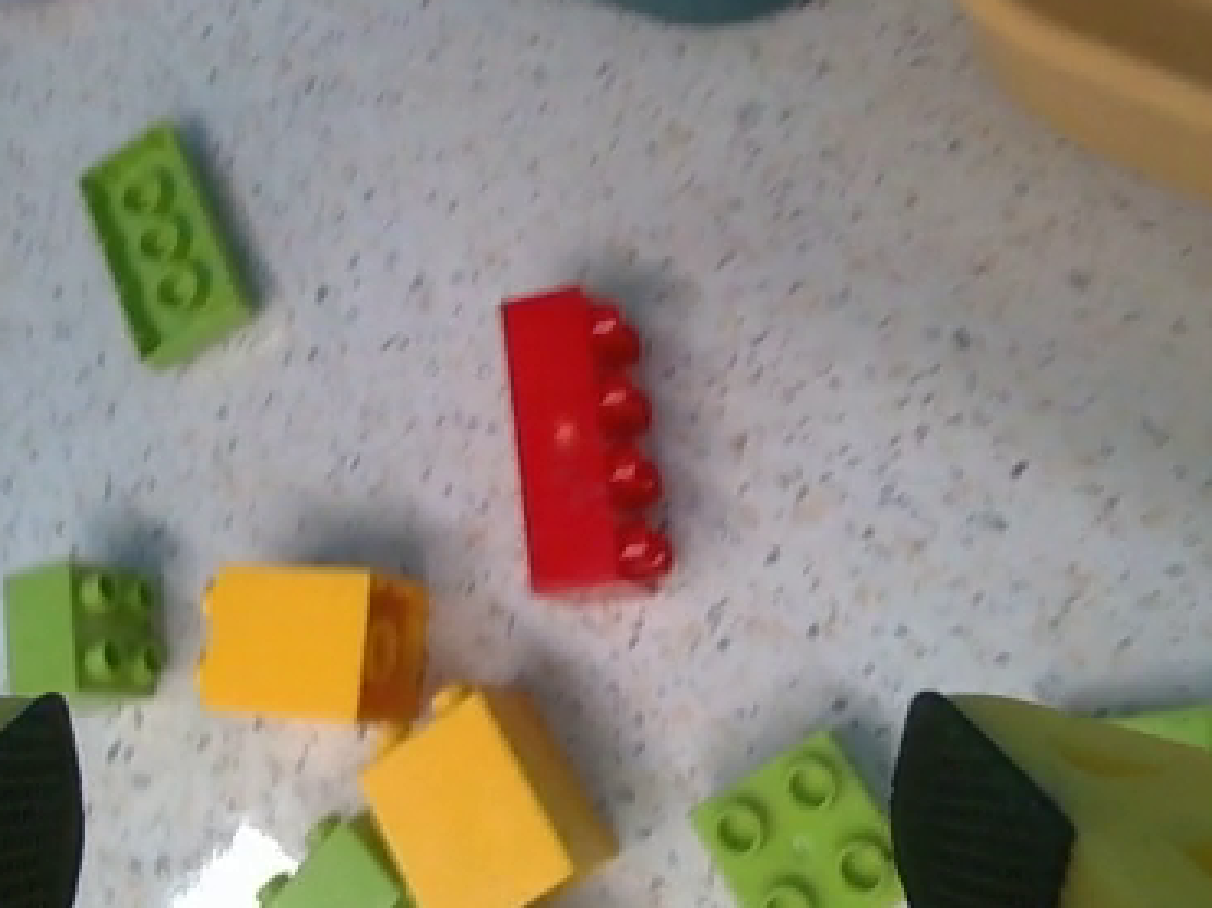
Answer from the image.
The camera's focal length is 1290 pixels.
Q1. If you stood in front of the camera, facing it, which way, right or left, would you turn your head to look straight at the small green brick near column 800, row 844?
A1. Left

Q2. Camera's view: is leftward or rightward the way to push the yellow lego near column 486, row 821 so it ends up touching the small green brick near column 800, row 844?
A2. Rightward

